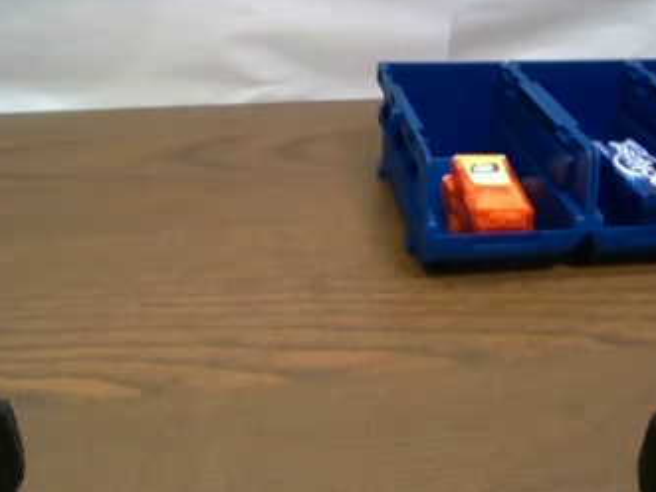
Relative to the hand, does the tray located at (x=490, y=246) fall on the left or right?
right

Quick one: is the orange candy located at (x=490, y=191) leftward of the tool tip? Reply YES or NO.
NO

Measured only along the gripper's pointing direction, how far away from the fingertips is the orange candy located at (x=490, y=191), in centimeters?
29.4 centimeters

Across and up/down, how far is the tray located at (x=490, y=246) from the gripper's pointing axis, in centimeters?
right: 8.5 centimeters; down: 11.4 centimeters

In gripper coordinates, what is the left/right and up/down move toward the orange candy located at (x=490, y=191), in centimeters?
right: 8.8 centimeters; down: 9.4 centimeters

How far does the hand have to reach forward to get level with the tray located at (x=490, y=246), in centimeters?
26.2 centimeters

